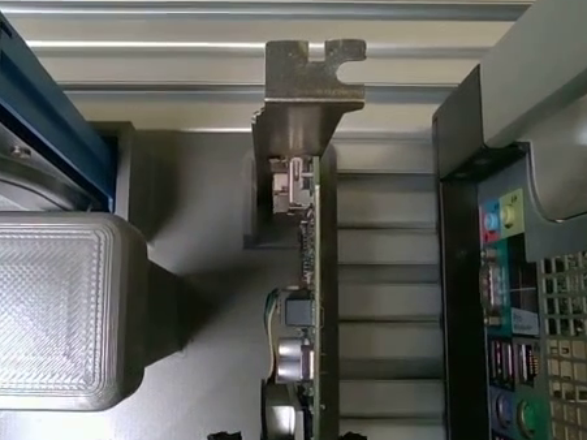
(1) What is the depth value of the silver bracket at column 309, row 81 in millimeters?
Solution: roughly 99 mm
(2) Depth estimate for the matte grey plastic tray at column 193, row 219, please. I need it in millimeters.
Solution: roughly 213 mm
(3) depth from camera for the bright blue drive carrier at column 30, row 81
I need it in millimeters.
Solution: roughly 114 mm
